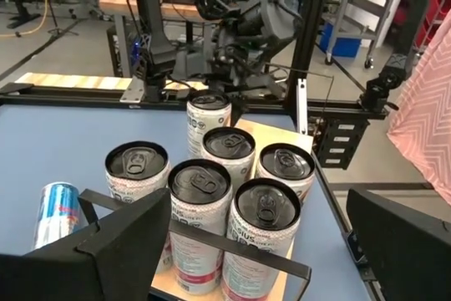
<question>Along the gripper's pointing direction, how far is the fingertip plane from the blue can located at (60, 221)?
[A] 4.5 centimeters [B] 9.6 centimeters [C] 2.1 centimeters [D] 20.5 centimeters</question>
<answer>D</answer>
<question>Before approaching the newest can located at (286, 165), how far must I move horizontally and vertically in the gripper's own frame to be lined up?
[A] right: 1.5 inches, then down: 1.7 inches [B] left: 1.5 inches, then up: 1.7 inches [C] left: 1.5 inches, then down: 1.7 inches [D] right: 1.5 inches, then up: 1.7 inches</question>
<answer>A</answer>
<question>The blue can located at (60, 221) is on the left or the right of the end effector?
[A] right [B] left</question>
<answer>B</answer>
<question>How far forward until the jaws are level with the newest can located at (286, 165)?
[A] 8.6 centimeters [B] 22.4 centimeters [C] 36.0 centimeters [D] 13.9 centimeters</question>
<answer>D</answer>
